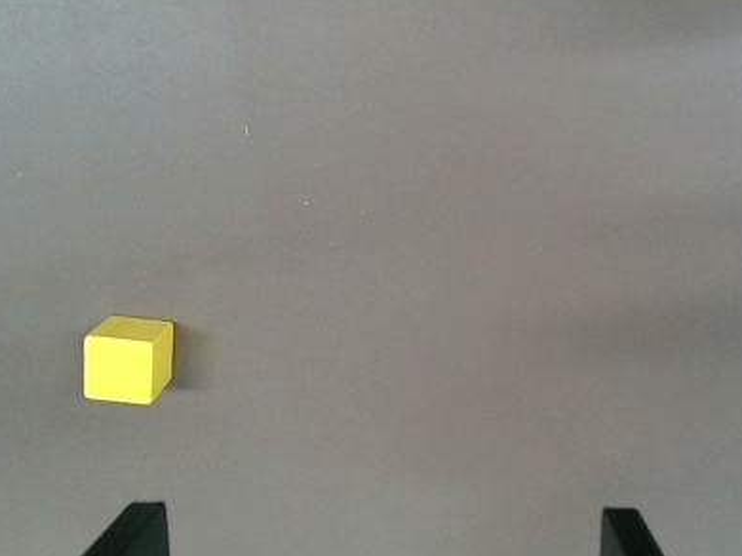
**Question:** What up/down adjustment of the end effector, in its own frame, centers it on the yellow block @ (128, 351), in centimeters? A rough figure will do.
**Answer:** down by 5cm

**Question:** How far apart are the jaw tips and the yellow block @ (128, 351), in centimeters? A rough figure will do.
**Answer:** 42cm

